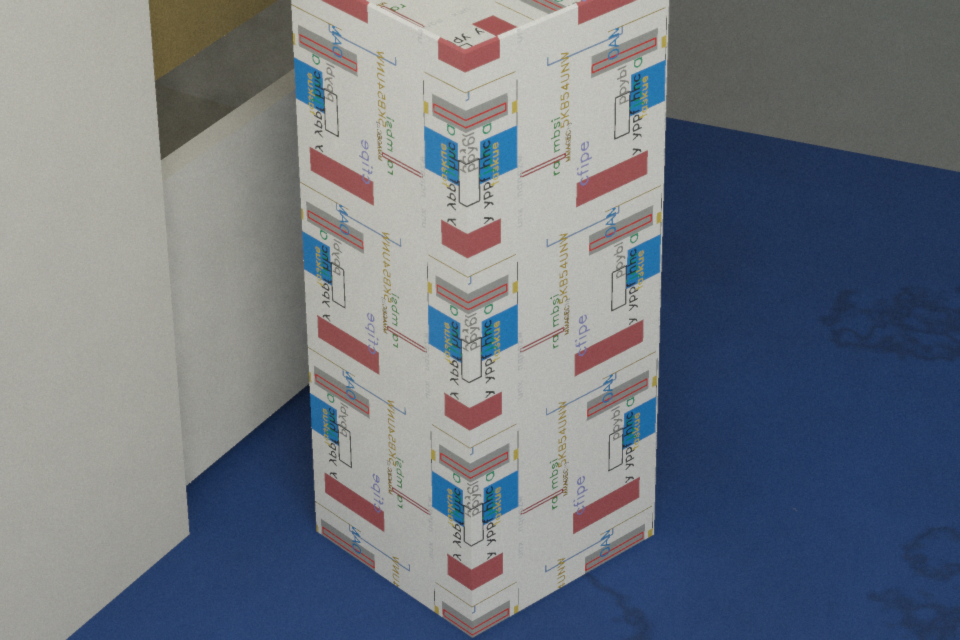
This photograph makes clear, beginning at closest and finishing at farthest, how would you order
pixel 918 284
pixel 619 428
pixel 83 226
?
pixel 83 226, pixel 619 428, pixel 918 284

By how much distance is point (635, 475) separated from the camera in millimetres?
843

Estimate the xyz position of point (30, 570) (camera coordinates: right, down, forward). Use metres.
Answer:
(-0.123, 0.069, 0.798)

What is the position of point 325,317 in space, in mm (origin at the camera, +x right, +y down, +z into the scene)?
(-43, -1, 817)

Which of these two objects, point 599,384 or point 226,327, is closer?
point 599,384

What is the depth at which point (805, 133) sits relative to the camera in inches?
101.20

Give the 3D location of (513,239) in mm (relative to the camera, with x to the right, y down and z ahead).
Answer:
(9, -21, 764)

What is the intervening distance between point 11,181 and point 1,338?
43 mm

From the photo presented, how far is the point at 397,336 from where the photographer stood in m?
0.793

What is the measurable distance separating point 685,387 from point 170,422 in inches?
7.08

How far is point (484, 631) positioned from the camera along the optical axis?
2.704 ft

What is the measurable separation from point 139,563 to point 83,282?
0.103m

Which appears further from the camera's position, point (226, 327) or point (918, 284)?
point (918, 284)

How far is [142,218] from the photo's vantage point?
0.798m

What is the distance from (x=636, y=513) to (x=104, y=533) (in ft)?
0.507

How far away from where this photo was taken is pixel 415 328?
0.785 meters

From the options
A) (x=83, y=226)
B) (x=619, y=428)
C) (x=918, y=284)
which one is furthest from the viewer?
(x=918, y=284)

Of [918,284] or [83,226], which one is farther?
[918,284]

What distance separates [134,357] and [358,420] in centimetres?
6.6

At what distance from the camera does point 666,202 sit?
1.031 meters

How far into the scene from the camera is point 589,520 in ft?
2.745

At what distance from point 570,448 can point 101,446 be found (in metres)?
0.131

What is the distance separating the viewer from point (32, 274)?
29.96 inches
